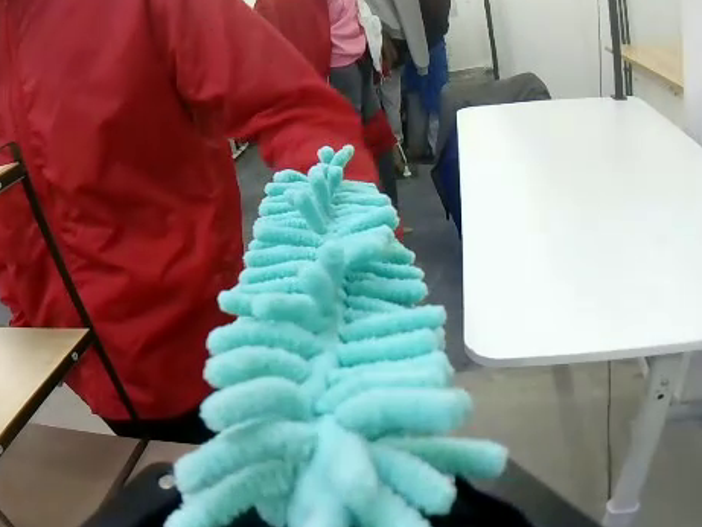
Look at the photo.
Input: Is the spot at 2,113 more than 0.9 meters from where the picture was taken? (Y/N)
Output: N
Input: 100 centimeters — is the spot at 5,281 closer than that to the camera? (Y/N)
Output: Y
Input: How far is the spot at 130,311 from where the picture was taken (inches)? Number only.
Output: 26.9
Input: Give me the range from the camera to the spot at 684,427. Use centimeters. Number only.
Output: 139.3
